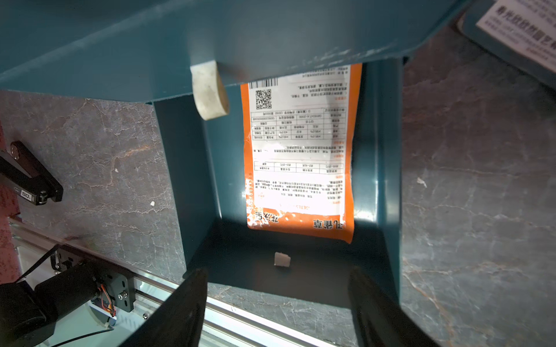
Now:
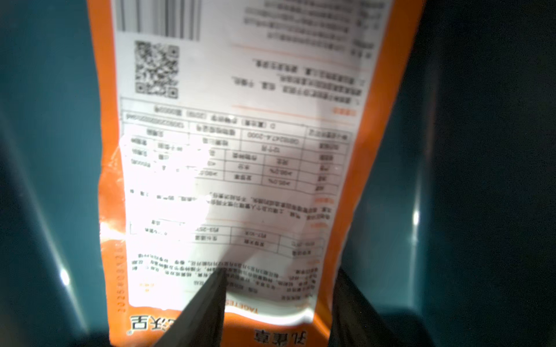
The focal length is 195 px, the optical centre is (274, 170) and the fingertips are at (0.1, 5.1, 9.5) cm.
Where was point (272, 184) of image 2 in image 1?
[312, 138]
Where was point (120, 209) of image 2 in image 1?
[251, 159]
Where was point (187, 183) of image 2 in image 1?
[276, 143]
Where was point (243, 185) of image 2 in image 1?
[299, 140]
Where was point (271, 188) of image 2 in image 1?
[312, 140]
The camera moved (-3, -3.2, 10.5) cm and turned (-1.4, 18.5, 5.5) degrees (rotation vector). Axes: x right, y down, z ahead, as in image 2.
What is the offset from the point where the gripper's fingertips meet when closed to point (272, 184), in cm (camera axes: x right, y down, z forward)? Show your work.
In image 1: (312, 138)
Lens distortion: small, but non-square pixels can throw off triangulation
Depth by eye ≈ 7.8 cm
Right of the camera = (x − centre x) × depth ÷ focal length = (272 − 274) × 7.8 ÷ 195 = -0.1 cm
Down from the camera = (y − centre y) × depth ÷ focal length = (184 − 170) × 7.8 ÷ 195 = 0.6 cm
From the fingertips = (right, down, depth) − fingertips = (-0.1, 0.6, 7.8) − (0.1, 5.1, 9.5) = (-0.2, -4.5, -1.7) cm
Between the fingers? no
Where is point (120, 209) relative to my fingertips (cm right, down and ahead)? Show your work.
In image 1: (251, 159)
Lens distortion: small, but non-square pixels can throw off triangulation
Depth by eye ≈ 8.2 cm
Right of the camera = (x − centre x) × depth ÷ focal length = (120 − 274) × 8.2 ÷ 195 = -6.5 cm
Down from the camera = (y − centre y) × depth ÷ focal length = (209 − 170) × 8.2 ÷ 195 = 1.6 cm
From the fingertips = (right, down, depth) − fingertips = (-6.5, 1.6, 8.2) − (0.1, 5.1, 9.5) = (-6.6, -3.5, -1.3) cm
Between the fingers? no
